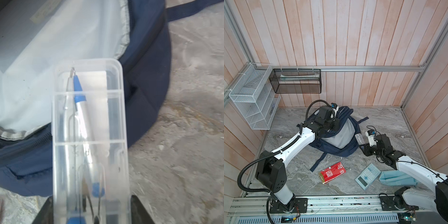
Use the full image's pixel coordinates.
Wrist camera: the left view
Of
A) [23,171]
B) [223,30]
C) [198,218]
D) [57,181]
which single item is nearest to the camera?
[57,181]

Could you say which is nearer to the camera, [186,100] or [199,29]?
[186,100]

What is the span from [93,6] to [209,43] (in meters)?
0.16

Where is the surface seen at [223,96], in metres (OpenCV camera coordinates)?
(0.128, -0.016, 0.207)

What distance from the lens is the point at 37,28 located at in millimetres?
199

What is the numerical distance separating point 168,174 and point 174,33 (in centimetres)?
18.6

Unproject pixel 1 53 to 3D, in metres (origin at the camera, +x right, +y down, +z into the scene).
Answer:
(-0.149, -0.074, 0.200)

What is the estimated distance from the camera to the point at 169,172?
0.19m

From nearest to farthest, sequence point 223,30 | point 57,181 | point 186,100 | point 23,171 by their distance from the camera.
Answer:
point 57,181 < point 23,171 < point 186,100 < point 223,30

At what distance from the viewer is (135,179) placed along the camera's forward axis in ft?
0.62

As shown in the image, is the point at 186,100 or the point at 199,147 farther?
the point at 186,100

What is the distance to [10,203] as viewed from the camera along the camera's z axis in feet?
0.66

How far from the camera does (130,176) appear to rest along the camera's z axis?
0.19m

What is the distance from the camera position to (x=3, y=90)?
18.9 cm

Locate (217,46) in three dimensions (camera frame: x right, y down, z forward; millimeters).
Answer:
(136, -81, 232)

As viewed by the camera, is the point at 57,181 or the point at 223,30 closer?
the point at 57,181

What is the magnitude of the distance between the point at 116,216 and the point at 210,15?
0.28m

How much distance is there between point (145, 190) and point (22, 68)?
0.20 m

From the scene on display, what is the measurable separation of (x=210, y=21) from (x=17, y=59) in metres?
0.27

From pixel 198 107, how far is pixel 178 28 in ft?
0.39

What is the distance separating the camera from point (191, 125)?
200mm

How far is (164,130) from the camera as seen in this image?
0.20 meters

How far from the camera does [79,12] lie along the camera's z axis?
0.639ft
